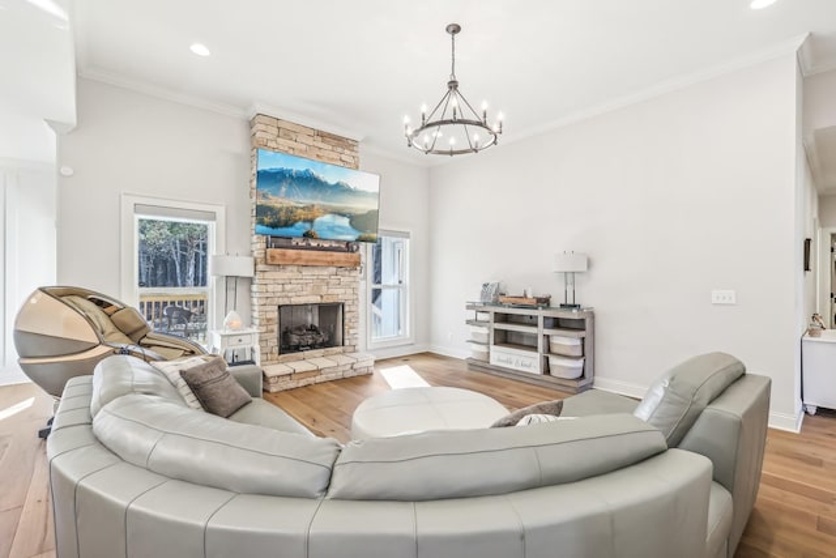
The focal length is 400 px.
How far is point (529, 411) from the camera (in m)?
1.711
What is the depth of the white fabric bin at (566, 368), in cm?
417.2
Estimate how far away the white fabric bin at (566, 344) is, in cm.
421.9
